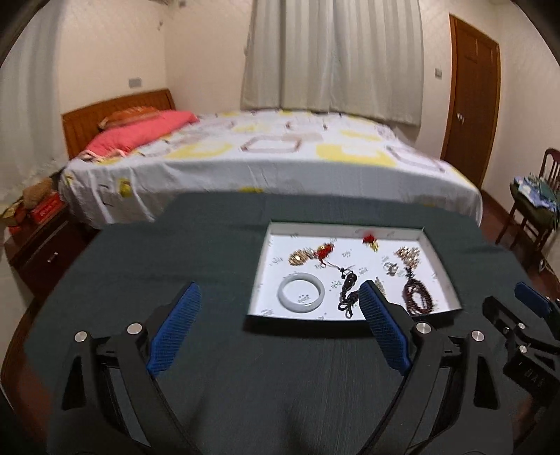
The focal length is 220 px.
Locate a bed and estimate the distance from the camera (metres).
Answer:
(266,158), 0.628 metres

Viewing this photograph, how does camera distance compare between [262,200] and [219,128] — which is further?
[219,128]

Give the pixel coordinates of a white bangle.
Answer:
(301, 292)

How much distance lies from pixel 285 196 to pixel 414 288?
1.342 ft

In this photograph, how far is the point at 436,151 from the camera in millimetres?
1713

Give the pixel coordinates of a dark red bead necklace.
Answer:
(418, 298)

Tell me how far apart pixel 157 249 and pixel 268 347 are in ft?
0.978

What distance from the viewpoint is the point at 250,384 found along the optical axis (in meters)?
0.201

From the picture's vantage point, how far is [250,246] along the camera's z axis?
0.405 m

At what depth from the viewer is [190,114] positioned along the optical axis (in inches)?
55.50

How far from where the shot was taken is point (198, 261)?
1.208 feet

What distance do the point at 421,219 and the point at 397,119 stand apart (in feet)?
5.192

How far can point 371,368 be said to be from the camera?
0.209m

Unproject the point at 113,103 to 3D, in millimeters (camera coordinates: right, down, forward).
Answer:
(-1275, -941, 1075)

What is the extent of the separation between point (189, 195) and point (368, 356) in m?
0.616

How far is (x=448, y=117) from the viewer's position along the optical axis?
4.817 ft

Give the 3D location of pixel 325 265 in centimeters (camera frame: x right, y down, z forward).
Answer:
(7.6, 6.7, 35.7)

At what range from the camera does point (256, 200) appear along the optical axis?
58.3 centimetres

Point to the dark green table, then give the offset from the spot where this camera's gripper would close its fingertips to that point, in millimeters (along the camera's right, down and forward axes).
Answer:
(175, 252), offset (-204, 16, 254)

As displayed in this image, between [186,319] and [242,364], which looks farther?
[242,364]

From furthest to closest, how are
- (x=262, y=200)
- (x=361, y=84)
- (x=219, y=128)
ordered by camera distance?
(x=361, y=84), (x=219, y=128), (x=262, y=200)

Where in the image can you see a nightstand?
(39,242)

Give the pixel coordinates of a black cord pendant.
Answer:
(348, 291)
